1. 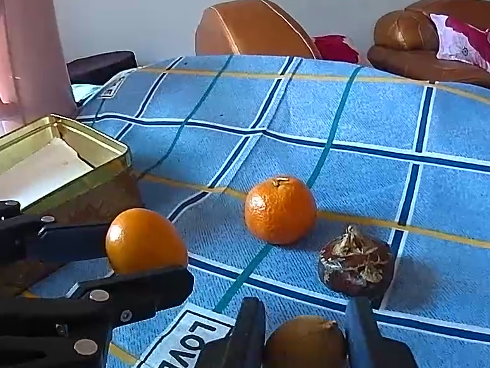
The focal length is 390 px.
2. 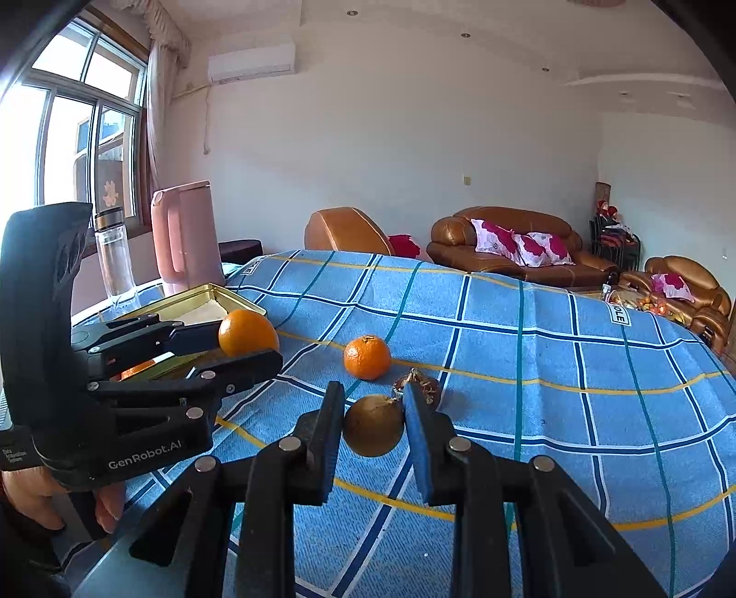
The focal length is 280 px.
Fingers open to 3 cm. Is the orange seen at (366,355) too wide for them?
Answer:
yep
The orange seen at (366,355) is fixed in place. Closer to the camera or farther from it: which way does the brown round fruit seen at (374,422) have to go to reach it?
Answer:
farther
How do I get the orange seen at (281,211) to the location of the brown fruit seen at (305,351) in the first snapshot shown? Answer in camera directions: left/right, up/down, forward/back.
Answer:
right 1.3 cm, then down 4.0 cm, then back 12.8 cm
